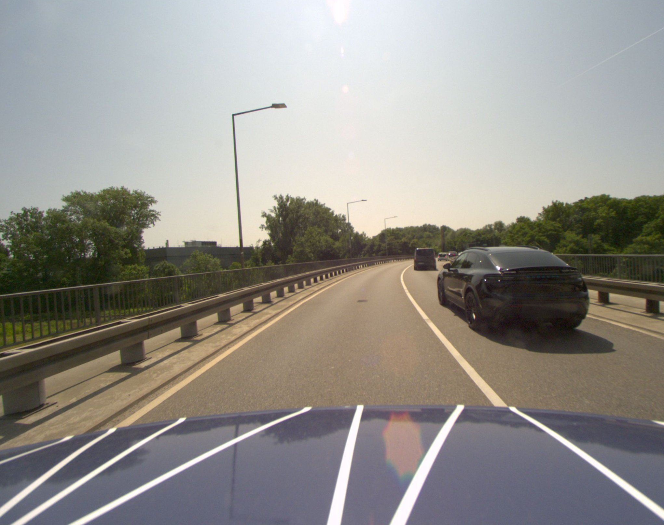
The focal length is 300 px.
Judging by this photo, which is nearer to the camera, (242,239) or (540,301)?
(540,301)

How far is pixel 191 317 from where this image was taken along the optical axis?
5.44 metres

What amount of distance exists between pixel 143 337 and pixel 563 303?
5636 millimetres

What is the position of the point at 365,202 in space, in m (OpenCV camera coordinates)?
(4.68, -8.22, 39.81)

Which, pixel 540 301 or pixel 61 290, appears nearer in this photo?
pixel 540 301

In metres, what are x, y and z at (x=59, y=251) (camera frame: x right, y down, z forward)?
(-69.39, -2.94, 83.76)

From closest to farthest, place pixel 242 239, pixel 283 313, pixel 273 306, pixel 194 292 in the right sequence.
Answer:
pixel 283 313 → pixel 273 306 → pixel 194 292 → pixel 242 239

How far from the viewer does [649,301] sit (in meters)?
5.25

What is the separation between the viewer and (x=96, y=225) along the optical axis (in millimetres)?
82372

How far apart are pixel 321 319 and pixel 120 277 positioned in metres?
95.9

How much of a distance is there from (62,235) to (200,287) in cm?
9694

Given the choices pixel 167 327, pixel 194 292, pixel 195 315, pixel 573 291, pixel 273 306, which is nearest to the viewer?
pixel 573 291

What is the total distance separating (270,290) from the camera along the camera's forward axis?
367 inches

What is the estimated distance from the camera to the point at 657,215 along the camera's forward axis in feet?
223

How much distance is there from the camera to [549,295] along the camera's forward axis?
367cm

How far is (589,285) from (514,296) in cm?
91

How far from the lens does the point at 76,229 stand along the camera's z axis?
8496 centimetres

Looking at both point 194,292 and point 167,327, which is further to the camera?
point 194,292

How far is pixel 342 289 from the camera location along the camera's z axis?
14407mm

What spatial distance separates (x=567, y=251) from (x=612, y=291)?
7698 centimetres

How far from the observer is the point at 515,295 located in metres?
3.89

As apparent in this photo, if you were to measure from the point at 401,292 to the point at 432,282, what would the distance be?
4348mm

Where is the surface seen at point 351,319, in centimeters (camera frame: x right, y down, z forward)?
(52, 147, 760)
